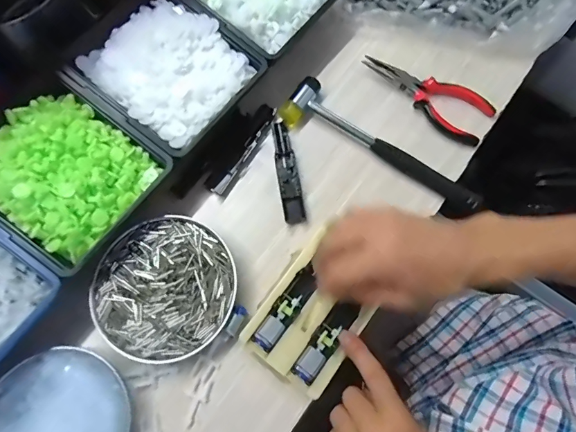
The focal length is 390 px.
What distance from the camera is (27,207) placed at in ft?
1.180

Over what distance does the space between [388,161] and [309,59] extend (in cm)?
17.8

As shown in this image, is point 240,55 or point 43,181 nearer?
point 43,181

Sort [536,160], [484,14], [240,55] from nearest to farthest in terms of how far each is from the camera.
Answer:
1. [240,55]
2. [484,14]
3. [536,160]

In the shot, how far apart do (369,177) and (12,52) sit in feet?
1.325

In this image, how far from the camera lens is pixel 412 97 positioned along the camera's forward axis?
17.99 inches

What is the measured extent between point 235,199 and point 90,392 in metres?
0.224

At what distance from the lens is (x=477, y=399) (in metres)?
0.371

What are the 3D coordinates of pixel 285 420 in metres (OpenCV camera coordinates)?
(-0.002, 0.184, 0.362)

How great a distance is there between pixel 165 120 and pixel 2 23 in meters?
0.202

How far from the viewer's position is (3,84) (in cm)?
43.0

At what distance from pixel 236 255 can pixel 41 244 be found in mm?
177

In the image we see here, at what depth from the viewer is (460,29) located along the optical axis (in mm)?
480

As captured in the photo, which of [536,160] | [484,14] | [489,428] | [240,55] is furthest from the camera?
[536,160]

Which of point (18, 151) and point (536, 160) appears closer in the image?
point (18, 151)

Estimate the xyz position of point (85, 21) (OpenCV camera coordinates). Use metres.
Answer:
(-0.236, -0.227, 0.462)

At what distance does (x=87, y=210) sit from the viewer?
14.45 inches

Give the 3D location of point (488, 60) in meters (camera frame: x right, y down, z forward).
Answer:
(0.248, -0.193, 0.478)

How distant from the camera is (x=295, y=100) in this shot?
444mm

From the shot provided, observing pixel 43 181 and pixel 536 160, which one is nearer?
pixel 43 181

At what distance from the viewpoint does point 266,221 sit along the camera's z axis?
423mm

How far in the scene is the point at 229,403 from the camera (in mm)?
371

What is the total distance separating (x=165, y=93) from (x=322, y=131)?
17.0 cm
